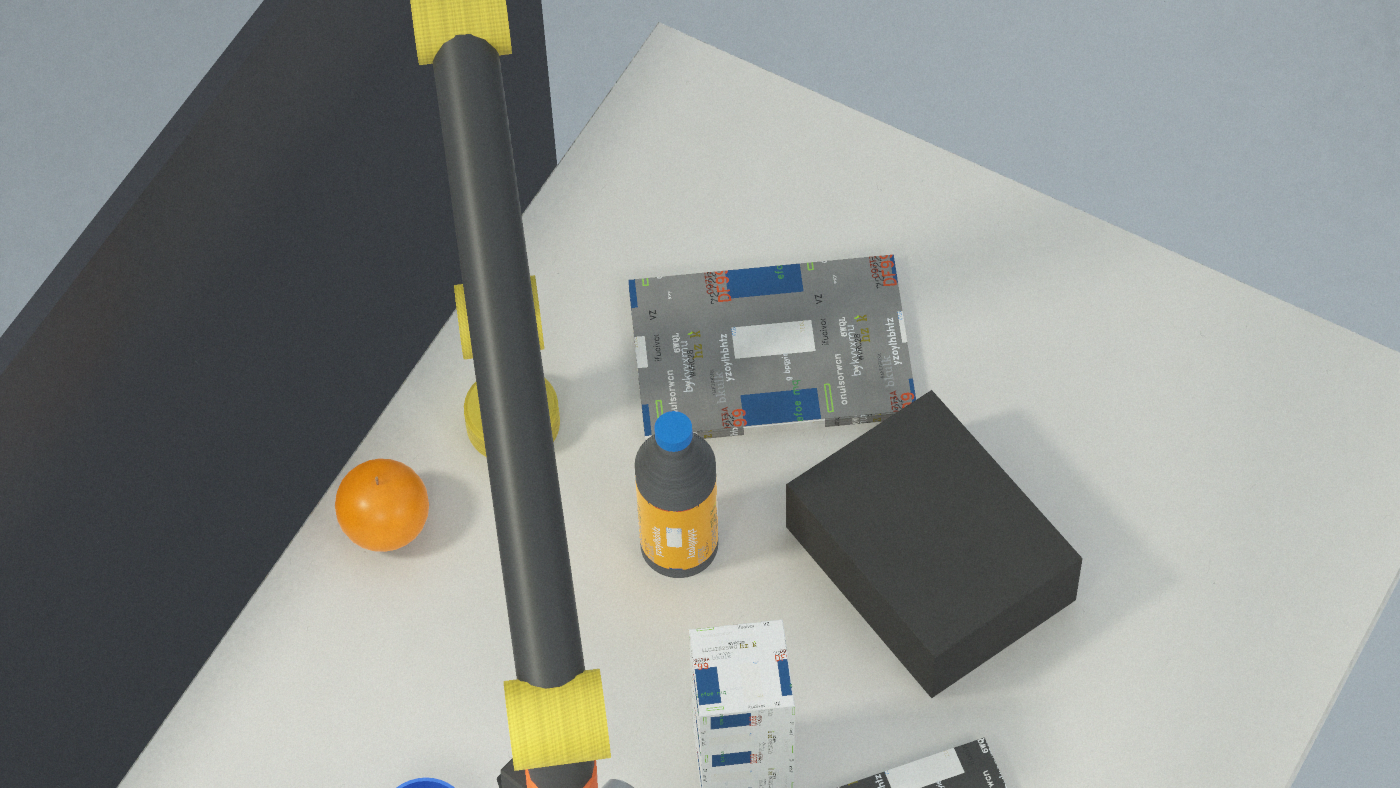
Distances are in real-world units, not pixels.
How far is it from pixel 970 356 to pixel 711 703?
20.28 inches

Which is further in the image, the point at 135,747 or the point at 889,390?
the point at 135,747

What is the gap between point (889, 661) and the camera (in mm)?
2869

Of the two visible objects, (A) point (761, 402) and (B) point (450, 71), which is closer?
(B) point (450, 71)

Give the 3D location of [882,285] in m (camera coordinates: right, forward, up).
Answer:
(0.160, 3.042, 0.095)

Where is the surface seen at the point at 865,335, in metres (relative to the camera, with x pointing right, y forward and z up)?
(0.144, 3.016, 0.051)

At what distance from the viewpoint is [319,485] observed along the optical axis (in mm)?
3333

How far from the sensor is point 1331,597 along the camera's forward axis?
2891 mm

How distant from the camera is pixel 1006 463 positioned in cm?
296.3

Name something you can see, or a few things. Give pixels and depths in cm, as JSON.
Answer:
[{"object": "book", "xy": [773, 347], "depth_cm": 301.2}]

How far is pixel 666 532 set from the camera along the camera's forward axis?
9.336 feet

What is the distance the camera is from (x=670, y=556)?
9.450 ft

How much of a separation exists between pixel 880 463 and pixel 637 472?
213 mm

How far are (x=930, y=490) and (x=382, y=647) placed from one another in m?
0.473

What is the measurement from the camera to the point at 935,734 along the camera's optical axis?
2.834 meters

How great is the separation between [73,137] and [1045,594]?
6.157 feet

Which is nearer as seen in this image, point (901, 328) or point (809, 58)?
point (901, 328)

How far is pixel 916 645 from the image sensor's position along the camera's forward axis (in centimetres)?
280.9
